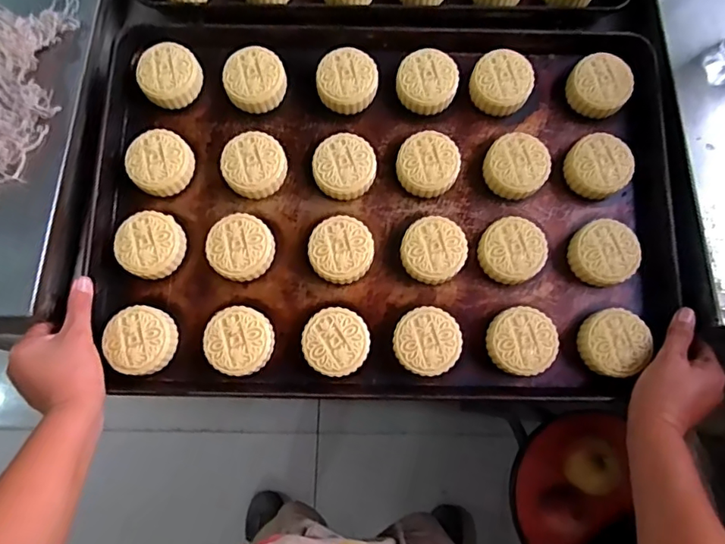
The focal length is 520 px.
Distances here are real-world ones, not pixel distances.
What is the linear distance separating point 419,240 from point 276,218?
6.18 inches

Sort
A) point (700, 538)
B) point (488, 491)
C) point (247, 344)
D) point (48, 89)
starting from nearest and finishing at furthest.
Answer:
1. point (700, 538)
2. point (247, 344)
3. point (48, 89)
4. point (488, 491)

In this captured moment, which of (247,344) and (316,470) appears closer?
(247,344)

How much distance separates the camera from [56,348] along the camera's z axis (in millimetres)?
481

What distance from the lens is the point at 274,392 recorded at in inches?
20.71

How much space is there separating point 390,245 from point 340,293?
2.89 inches

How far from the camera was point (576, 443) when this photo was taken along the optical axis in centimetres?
82.7

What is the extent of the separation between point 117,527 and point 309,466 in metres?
0.46

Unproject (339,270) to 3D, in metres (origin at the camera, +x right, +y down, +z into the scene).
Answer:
(-0.023, -0.002, 0.519)

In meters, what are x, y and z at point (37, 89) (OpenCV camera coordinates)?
(-0.348, -0.196, 0.559)

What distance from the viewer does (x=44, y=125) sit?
55.3 cm

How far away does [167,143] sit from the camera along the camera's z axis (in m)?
0.55

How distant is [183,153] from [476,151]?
1.035ft

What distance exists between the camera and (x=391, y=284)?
54.5 cm

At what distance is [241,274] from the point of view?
0.52 metres

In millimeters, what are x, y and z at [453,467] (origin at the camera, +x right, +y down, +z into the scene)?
(217, 467, 1240)

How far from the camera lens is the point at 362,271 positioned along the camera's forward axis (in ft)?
1.72

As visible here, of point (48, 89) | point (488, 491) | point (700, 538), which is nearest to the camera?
point (700, 538)

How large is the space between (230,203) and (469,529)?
104.3cm

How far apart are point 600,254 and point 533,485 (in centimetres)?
49.9

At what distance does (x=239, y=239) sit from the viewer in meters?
0.52

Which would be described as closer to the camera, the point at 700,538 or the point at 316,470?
the point at 700,538

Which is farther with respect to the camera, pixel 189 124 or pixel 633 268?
pixel 189 124
